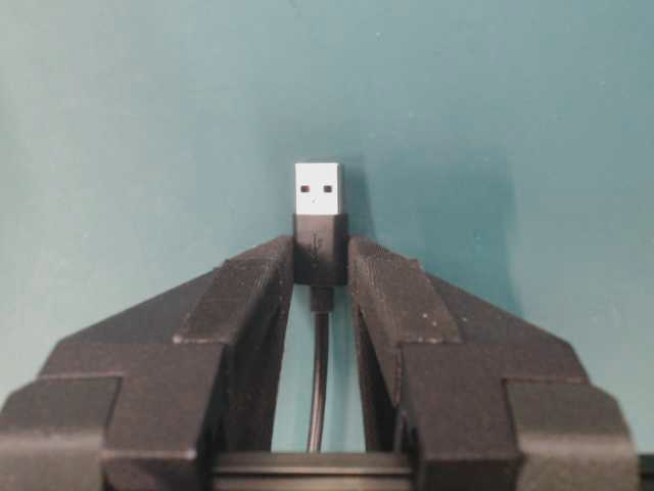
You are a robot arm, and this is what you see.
Looking at this photo, what's the depth of the surface at column 277, row 17?
Answer:
around 13.9 cm
Give a pixel on the USB, and its distance along the optical axis in centimeters.
Answer:
column 319, row 219, 15.7 cm
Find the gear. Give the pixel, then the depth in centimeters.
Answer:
I can't find the gear in this picture.
